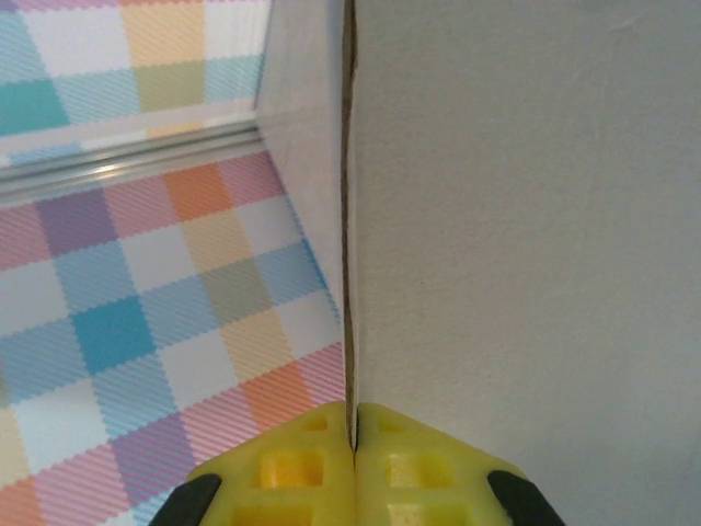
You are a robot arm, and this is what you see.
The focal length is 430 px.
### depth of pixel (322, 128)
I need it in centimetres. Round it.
About 49 cm

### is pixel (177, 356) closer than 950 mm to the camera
Yes

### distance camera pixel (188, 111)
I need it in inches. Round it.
About 25 in

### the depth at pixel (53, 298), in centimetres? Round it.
About 58 cm

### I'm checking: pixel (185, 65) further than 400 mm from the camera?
Yes

